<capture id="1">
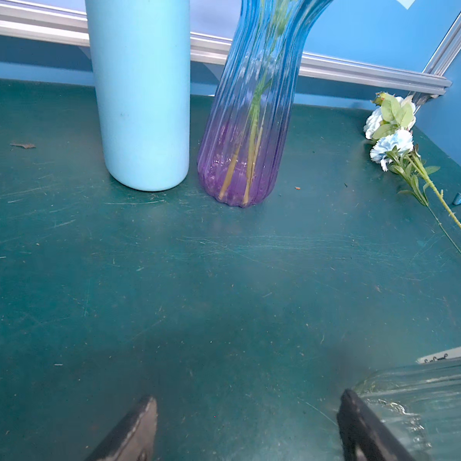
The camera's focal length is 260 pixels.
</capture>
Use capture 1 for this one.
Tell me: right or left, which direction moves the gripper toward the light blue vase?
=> left
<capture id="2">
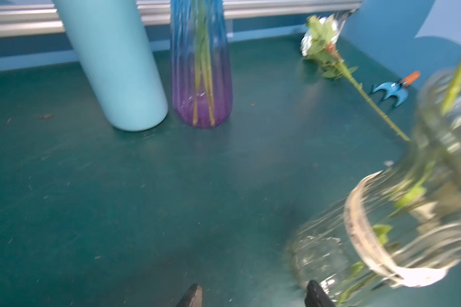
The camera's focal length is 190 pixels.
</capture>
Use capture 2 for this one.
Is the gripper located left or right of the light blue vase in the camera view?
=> right
